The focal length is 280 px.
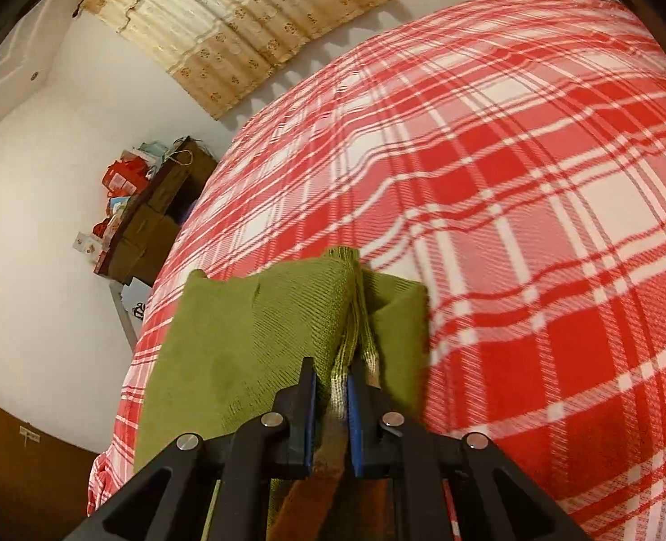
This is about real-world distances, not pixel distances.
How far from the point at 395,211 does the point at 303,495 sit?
16.8 centimetres

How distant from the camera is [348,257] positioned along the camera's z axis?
0.159m

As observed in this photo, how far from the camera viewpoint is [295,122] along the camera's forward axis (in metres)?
0.510

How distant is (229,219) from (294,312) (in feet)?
1.038

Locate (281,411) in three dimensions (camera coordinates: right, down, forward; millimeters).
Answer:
(-17, 45, 79)

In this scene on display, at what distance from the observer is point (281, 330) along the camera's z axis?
0.439ft

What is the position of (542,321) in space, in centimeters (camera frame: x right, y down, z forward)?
(9.2, 2.0, 9.3)

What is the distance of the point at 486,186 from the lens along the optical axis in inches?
5.81

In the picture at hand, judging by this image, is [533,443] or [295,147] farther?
[295,147]

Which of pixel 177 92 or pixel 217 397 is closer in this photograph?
pixel 217 397

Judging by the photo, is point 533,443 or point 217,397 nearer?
point 533,443

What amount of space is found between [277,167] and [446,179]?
29.2cm

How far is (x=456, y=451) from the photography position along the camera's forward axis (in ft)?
0.195

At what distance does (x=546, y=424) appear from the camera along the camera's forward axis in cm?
6.9

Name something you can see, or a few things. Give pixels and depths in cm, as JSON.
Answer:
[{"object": "cluttered dark wooden desk", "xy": [154, 218], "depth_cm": 143.6}, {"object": "bed", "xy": [528, 201], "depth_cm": 12.4}]

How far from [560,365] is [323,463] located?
10.2 cm

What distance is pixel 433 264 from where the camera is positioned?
5.51 inches

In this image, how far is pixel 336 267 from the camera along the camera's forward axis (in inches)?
5.51
